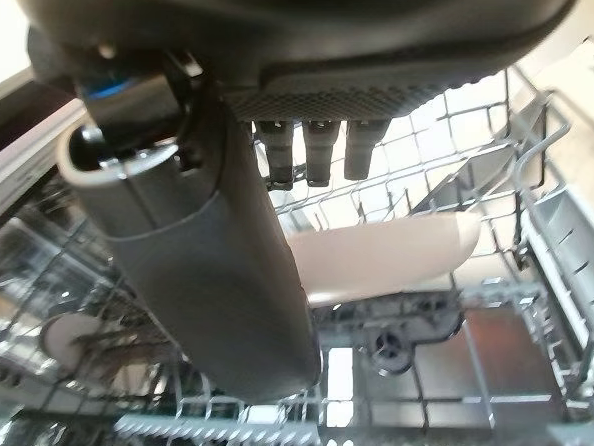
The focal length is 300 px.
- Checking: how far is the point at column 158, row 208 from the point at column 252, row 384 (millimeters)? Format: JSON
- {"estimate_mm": 54}
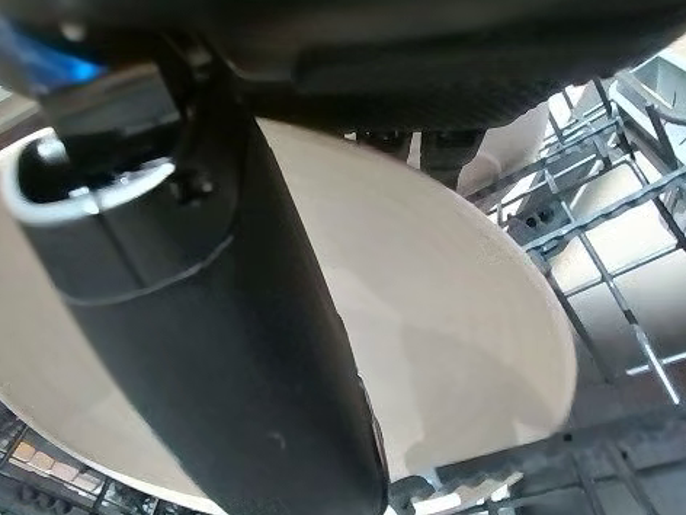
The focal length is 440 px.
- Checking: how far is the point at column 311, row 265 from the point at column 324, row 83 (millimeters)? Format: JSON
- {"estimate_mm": 30}
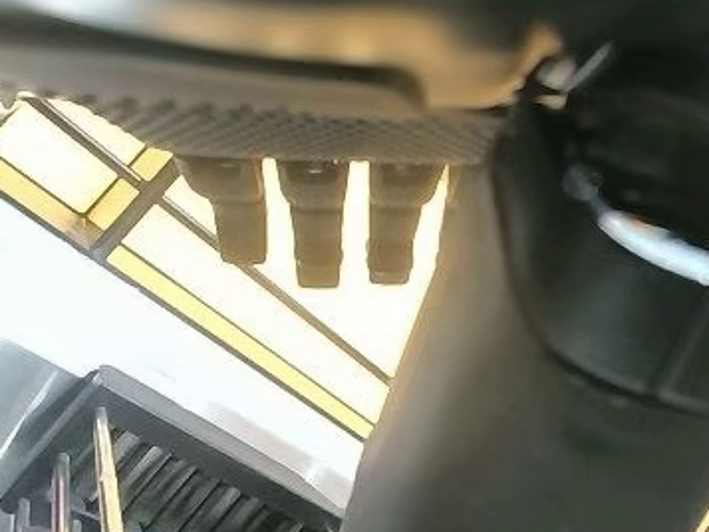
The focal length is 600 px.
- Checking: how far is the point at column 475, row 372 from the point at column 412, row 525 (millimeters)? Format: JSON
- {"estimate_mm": 22}
